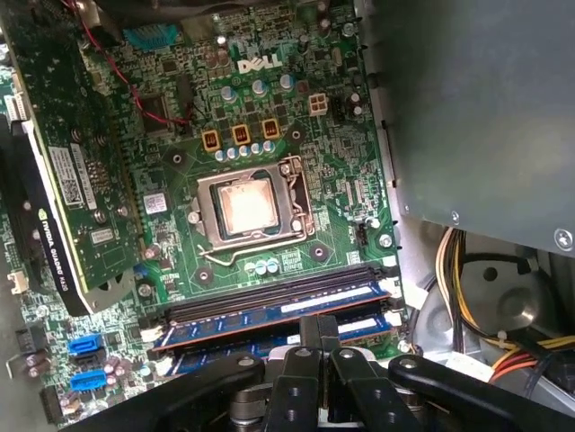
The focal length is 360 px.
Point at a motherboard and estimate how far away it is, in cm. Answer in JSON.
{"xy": [207, 146], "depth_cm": 21.3}
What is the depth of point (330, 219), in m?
0.23
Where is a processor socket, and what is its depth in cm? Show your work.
Position in the image: (250, 207)
Opposite edges: (195, 226), (309, 198)
Size in pixels = √((309 - 195)² + (226 - 198)²) = 117 px
Physical size ≈ 7.3 cm
Distance = focal length × physical size / size in pixels = 360 × 7.3 / 117 = 22.5 cm
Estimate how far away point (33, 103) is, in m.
0.15
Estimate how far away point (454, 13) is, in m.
0.13
